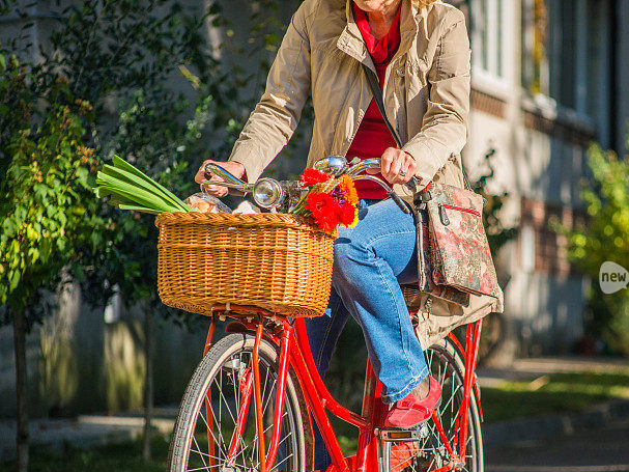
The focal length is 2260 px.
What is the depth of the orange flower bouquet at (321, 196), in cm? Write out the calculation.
Endpoints: (292, 209), (358, 208)
Actual size ≈ 19.6 cm
Size in the image = √((358 - 292)² + (209 - 208)²) = 66 px
Distance = focal length · actual size / size in the image = 2260 · 19.6 / 66 = 671.2 cm
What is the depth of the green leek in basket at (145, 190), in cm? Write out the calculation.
Endpoints: (112, 158), (193, 210)
Actual size ≈ 27.8 cm
Size in the image = √((193 - 112)² + (210 - 158)²) = 96 px
Distance = focal length · actual size / size in the image = 2260 · 27.8 / 96 = 654.5 cm
